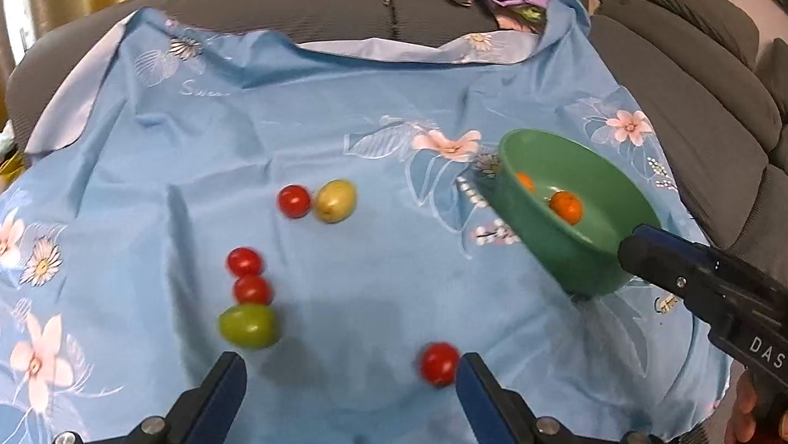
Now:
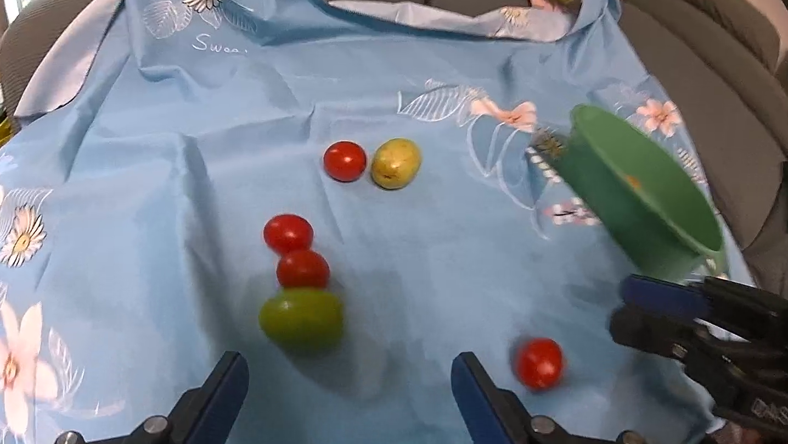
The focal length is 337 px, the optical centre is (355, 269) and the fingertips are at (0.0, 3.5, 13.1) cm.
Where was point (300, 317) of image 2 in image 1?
[249, 326]
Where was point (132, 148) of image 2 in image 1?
[128, 192]
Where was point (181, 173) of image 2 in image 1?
[166, 217]
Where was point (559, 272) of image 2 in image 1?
[475, 287]
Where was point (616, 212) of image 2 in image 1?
[532, 230]
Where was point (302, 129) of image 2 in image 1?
[261, 174]
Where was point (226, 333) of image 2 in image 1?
[193, 336]
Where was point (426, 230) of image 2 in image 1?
[358, 256]
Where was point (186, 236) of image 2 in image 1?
[168, 265]
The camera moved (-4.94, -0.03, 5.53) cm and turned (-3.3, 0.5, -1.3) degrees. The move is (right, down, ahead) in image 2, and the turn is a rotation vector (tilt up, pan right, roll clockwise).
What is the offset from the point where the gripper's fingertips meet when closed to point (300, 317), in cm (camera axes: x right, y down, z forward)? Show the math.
Match in image 1: (249, 326)
Lens distortion: too large to triangulate
Estimated depth: about 15.4 cm
Right of the camera = (x - centre x) * depth / focal length = (300 - 355) * 15.4 / 337 = -2.5 cm
Down from the camera = (y - centre y) * depth / focal length = (317 - 269) * 15.4 / 337 = 2.2 cm
From the fingertips = (right, down, depth) - fingertips = (-2.5, 2.2, 15.4) - (0.0, 3.5, 13.1) = (-2.5, -1.3, 2.3) cm
Between the fingers? no
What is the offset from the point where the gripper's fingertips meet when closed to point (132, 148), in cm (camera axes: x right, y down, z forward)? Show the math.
Match in image 1: (128, 192)
Lens distortion: too large to triangulate
Estimated depth: about 21.1 cm
Right of the camera: about -17.6 cm
Down from the camera: about -9.6 cm
From the fingertips = (right, down, depth) - fingertips = (-17.6, -9.6, 21.1) - (0.0, 3.5, 13.1) = (-17.6, -13.1, 8.0) cm
Between the fingers? no
